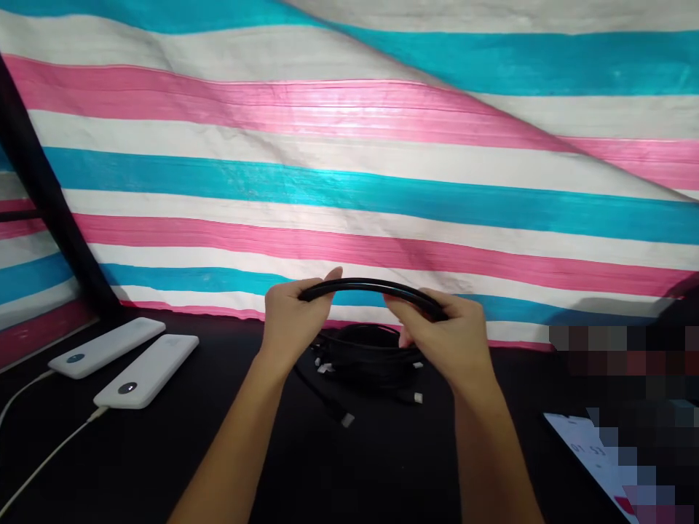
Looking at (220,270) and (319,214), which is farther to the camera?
(220,270)

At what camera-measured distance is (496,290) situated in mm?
484

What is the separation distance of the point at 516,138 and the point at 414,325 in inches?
12.90

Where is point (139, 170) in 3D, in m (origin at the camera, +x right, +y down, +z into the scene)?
(-0.328, -0.191, 0.332)

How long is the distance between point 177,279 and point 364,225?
419mm

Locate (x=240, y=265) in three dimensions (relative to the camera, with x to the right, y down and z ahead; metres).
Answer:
(-0.219, 0.009, 0.445)

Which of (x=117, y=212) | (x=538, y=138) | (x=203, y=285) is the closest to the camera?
(x=538, y=138)

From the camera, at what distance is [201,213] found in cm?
37.5

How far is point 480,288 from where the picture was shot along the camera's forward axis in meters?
0.486

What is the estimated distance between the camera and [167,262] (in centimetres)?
43.4

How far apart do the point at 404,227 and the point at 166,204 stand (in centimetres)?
41.4

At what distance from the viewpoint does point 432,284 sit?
18.10 inches

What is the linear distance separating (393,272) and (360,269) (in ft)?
0.199

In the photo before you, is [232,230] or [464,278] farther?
[464,278]

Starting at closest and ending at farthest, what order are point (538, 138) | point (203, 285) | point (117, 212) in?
point (538, 138) → point (117, 212) → point (203, 285)

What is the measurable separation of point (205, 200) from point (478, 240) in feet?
1.550

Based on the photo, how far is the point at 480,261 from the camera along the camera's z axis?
44.1cm

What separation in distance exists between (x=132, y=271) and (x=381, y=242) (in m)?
0.519

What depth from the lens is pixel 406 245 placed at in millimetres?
420

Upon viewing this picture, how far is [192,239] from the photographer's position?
40.3 centimetres

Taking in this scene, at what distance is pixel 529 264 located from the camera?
1.439ft

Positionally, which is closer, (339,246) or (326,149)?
(326,149)

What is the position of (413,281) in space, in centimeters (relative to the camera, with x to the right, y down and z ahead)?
(11.9, 4.9, 44.9)
